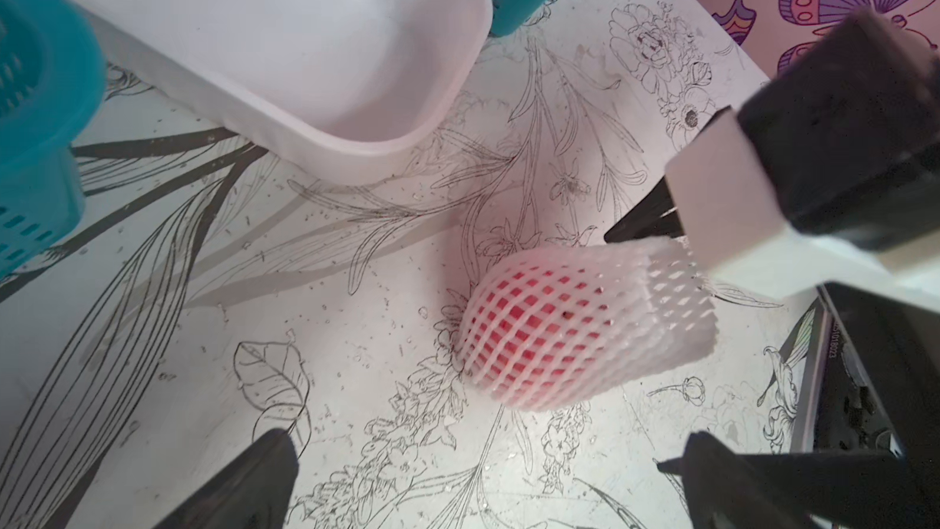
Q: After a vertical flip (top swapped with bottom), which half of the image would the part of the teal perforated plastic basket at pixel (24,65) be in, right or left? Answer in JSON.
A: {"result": "left"}
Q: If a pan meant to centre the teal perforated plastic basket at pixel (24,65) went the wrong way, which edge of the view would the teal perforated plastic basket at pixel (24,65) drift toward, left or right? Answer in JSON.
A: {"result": "left"}
